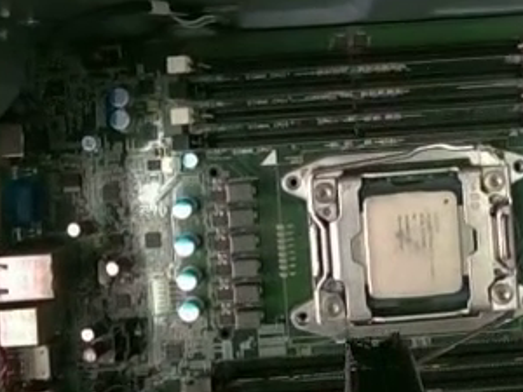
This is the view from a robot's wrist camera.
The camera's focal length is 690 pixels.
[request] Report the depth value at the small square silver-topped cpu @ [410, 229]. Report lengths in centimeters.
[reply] The camera is separated from the small square silver-topped cpu @ [410, 229] by 27.8 cm.
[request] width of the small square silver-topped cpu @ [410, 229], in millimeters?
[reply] The real width of the small square silver-topped cpu @ [410, 229] is roughly 38 mm.
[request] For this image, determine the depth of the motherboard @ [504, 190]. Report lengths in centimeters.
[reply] Measured from the camera, the motherboard @ [504, 190] is 28.3 cm away.
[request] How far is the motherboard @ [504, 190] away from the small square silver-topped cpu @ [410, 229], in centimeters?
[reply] Between the motherboard @ [504, 190] and the small square silver-topped cpu @ [410, 229], the distance is 4.2 cm.
